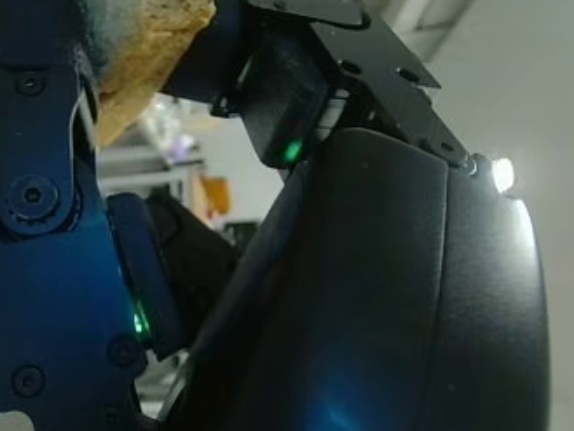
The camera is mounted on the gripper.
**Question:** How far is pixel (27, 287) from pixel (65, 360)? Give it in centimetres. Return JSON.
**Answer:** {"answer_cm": 1.2}

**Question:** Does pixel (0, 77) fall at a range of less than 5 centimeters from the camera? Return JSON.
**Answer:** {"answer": false}

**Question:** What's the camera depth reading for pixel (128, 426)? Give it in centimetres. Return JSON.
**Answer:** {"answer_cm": 6.8}

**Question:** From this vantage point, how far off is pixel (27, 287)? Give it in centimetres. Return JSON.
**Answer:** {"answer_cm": 6.8}

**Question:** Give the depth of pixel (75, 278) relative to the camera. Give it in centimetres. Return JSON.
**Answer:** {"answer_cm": 7.0}

